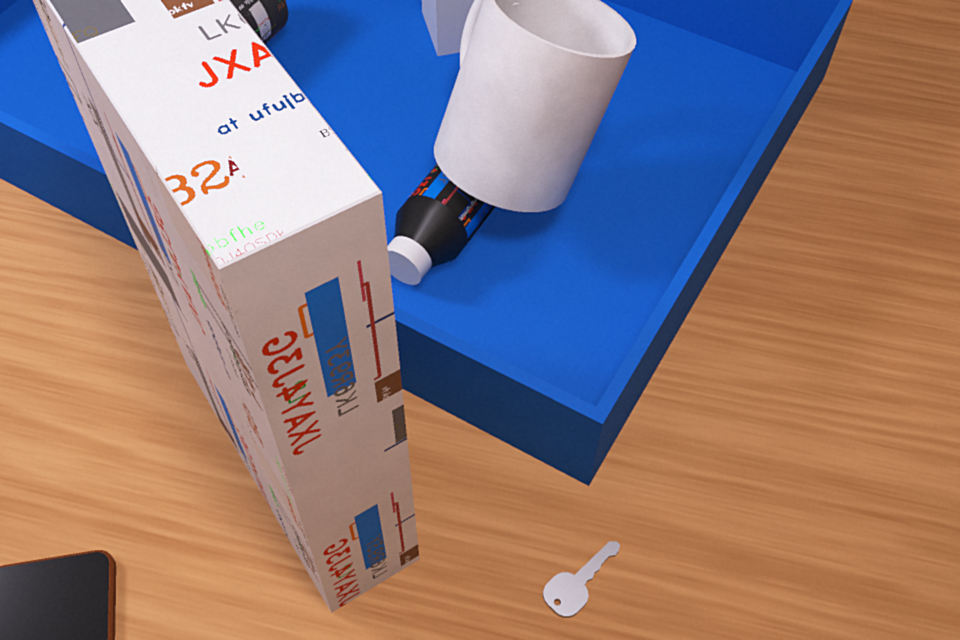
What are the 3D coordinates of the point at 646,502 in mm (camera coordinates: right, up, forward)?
(96, -105, 597)

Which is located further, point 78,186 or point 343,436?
point 78,186

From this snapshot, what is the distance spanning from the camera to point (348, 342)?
1.228 ft

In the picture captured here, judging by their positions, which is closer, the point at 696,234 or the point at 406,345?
the point at 406,345

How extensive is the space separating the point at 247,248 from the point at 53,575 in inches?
13.32

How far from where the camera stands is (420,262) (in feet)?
2.127

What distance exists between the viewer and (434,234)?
652mm

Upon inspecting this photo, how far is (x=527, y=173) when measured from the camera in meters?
0.617

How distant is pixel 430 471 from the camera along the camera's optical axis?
1.990 ft

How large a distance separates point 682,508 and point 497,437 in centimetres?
11.5

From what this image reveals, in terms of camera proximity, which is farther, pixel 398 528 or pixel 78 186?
pixel 78 186

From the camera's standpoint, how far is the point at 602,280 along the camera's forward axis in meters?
0.683

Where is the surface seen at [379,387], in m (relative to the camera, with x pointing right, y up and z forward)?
(-0.040, -0.027, 0.411)

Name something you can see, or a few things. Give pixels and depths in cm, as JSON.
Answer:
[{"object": "mug", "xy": [530, 98], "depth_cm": 58.5}, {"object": "key", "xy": [574, 585], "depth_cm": 56.4}]

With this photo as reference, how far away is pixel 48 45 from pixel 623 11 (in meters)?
0.455

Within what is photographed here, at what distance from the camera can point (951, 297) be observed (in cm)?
68.1

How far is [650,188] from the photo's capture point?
2.392 ft

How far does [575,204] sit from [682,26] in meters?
0.208
